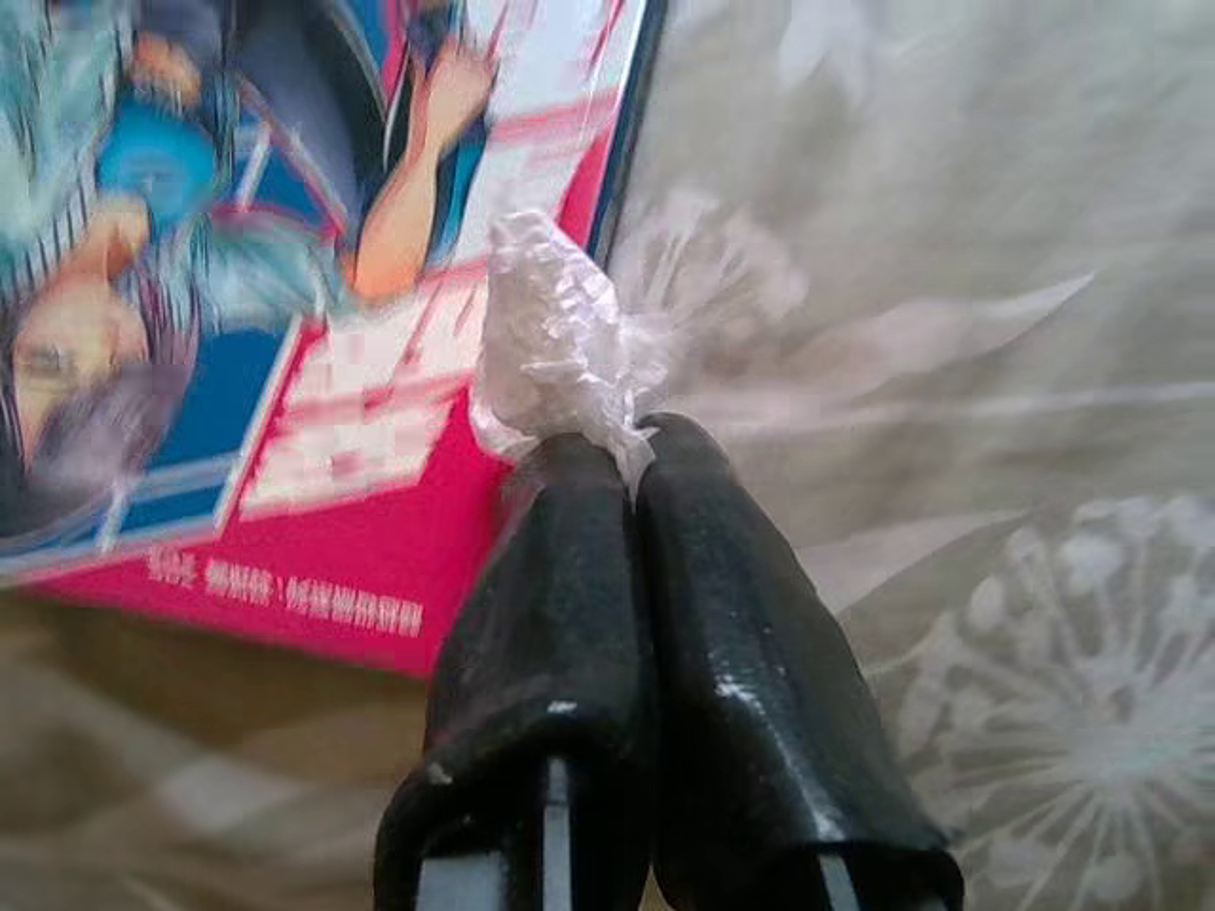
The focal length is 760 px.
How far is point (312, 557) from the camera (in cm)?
11.6
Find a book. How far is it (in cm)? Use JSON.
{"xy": [255, 188], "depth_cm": 13.8}
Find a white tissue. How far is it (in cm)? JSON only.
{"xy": [572, 365], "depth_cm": 10.1}
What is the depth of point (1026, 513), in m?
0.124
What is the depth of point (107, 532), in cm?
12.1
